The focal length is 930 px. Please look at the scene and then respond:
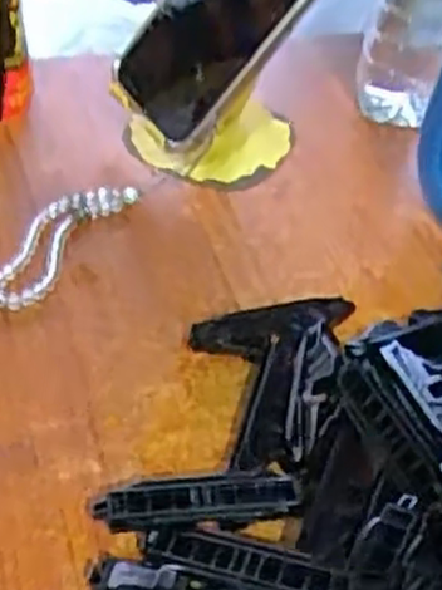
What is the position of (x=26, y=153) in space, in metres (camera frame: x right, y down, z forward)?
(-0.109, -0.079, 0.518)

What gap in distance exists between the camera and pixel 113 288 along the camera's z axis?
457 millimetres

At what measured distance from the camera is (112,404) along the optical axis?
406 millimetres

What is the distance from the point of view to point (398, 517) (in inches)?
13.63

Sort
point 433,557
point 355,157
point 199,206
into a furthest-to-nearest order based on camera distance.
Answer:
1. point 355,157
2. point 199,206
3. point 433,557

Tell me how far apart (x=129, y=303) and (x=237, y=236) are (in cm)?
7.7

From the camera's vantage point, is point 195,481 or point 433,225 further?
point 433,225

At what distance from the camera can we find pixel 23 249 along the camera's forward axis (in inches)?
18.35

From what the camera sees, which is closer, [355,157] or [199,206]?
[199,206]

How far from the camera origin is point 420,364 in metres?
0.416

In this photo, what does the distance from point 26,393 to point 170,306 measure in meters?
0.085

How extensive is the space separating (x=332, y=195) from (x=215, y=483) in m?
0.236

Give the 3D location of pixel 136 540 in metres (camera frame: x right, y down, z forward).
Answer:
(-0.033, 0.097, 0.360)

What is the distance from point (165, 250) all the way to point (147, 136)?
8.6cm

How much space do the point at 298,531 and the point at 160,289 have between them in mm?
148

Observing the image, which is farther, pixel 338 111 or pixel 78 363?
pixel 338 111

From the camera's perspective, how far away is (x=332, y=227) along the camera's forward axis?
51.8 cm

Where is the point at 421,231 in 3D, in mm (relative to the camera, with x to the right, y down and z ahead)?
(107, -34, 524)

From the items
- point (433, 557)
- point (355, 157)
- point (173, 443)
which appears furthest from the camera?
point (355, 157)

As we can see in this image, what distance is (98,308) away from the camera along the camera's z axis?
0.446 metres

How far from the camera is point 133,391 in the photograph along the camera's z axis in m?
0.412

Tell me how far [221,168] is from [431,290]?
139 millimetres

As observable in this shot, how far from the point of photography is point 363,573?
1.092ft
